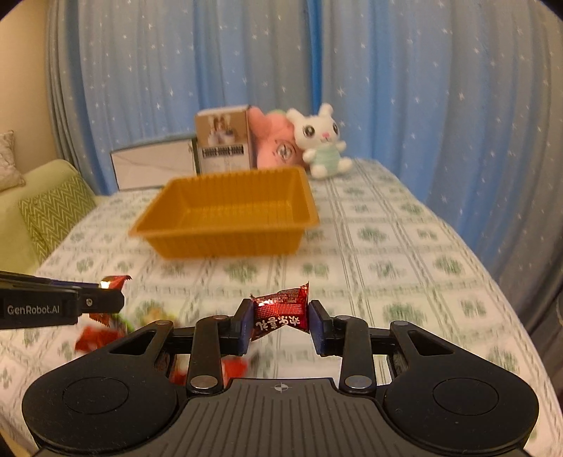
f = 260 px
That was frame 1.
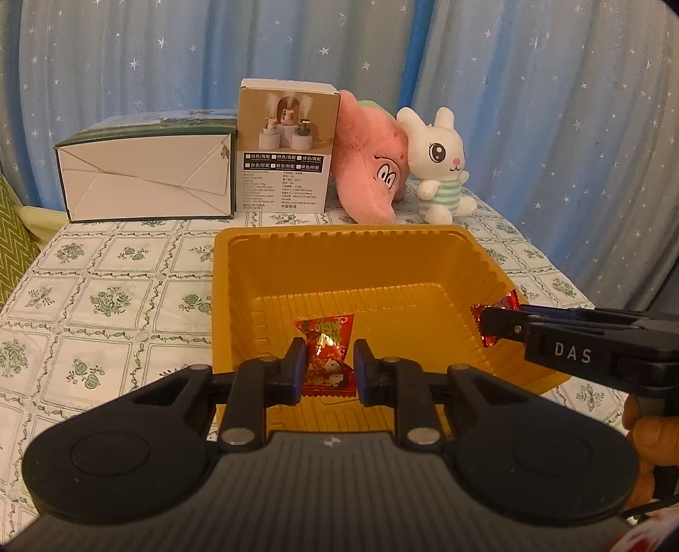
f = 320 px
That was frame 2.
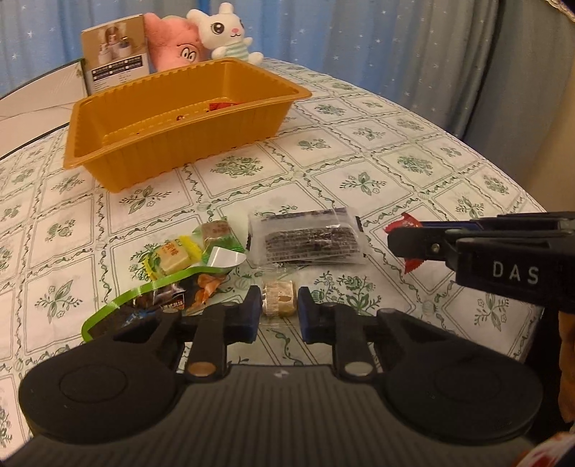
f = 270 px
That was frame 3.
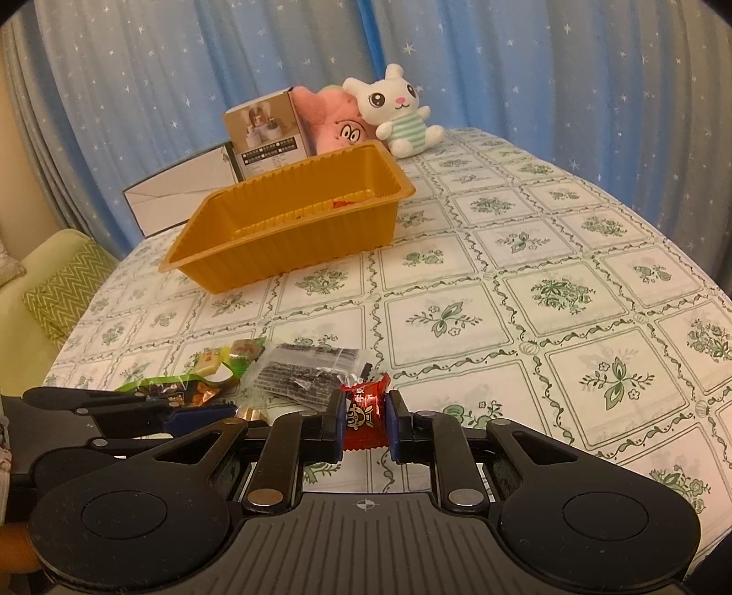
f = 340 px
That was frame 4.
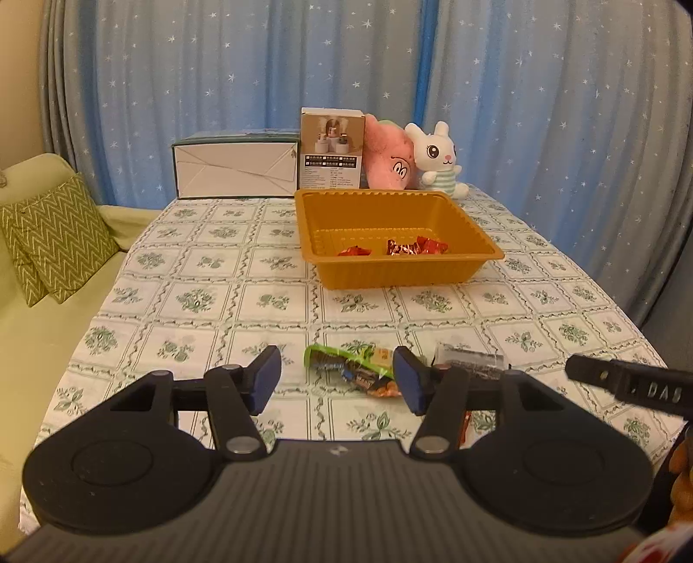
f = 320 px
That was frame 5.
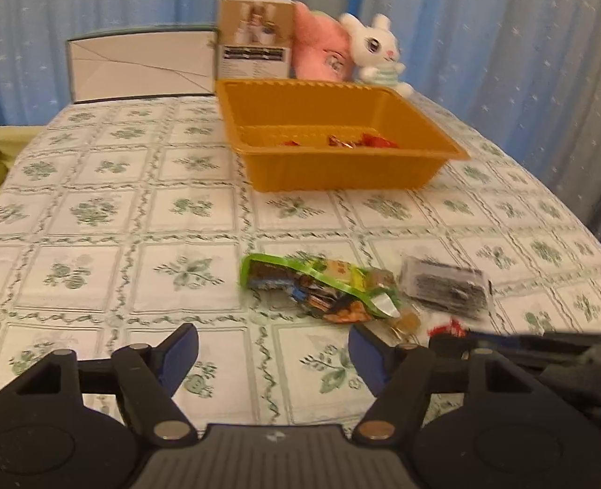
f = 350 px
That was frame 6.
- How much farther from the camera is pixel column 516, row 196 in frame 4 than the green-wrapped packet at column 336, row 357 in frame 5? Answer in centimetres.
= 10.0
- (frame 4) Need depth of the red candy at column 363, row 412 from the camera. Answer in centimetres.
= 12.4
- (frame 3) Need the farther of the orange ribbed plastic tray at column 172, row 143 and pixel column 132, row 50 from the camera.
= pixel column 132, row 50
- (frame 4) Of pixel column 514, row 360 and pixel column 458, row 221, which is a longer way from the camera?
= pixel column 458, row 221
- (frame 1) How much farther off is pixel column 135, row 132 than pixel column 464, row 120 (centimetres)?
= 38.6
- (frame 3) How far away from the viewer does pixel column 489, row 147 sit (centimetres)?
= 95.2
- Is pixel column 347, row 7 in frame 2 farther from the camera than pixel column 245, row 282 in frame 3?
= yes
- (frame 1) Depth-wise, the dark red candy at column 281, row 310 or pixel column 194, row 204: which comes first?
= dark red candy at column 281, row 310
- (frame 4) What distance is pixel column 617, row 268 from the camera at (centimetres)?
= 23.9
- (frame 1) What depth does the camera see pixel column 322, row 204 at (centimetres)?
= 50.5
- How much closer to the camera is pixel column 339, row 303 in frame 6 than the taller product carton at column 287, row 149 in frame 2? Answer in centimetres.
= 17.4
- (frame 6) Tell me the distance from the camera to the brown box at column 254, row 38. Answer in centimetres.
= 54.1
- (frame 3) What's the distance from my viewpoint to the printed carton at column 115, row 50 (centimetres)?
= 36.6
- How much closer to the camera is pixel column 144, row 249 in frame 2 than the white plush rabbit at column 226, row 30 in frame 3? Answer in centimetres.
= 10.0
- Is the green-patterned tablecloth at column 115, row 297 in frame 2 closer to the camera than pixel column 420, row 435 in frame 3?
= no
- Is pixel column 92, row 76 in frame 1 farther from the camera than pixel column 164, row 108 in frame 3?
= yes
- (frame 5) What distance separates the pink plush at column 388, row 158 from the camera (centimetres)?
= 68.2
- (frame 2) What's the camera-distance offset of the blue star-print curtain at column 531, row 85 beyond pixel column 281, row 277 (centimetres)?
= 26.1
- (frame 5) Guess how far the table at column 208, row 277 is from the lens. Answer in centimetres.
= 41.9
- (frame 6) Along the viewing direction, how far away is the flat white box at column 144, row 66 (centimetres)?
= 50.6
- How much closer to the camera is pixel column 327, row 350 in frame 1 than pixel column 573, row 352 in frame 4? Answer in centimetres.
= 10.3
